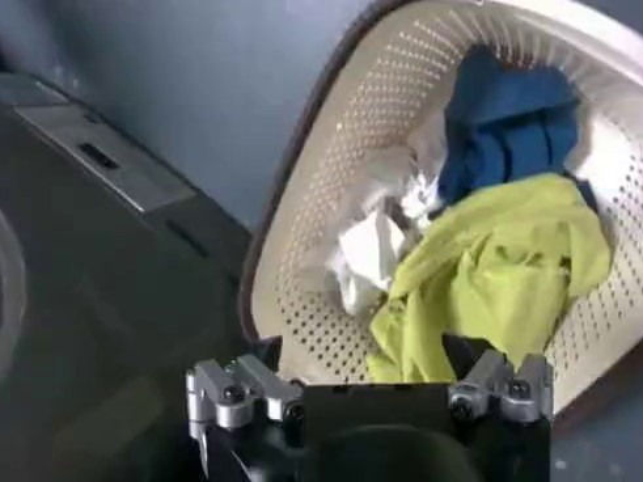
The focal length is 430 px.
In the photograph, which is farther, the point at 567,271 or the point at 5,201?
the point at 5,201

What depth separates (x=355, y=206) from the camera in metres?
0.451

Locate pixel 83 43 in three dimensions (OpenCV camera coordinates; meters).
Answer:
(-0.371, -0.308, 0.698)

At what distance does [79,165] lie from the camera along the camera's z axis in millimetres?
601

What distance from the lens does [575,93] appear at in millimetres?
382

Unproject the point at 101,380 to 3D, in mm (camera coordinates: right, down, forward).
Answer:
(-208, 133, 419)

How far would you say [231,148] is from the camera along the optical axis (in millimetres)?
629

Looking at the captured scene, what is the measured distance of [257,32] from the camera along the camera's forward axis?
0.546m

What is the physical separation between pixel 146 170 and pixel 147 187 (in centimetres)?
4.3

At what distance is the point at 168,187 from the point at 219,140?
107mm

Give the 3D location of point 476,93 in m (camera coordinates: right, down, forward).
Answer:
(0.147, -0.139, 0.402)

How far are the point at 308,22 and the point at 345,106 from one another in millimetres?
208

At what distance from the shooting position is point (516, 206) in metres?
0.392

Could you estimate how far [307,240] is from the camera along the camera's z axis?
44.9cm

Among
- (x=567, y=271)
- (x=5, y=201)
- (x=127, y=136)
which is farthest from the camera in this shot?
(x=127, y=136)

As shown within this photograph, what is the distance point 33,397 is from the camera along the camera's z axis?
1.260ft

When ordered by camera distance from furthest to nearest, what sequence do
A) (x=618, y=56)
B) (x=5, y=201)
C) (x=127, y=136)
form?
(x=127, y=136) > (x=5, y=201) > (x=618, y=56)

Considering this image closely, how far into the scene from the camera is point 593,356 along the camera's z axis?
305mm

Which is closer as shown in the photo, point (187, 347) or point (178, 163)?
point (187, 347)

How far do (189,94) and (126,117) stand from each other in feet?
0.467

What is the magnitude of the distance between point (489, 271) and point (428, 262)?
0.058 meters

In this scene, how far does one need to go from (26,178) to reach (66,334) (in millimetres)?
227

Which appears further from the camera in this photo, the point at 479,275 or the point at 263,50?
the point at 263,50
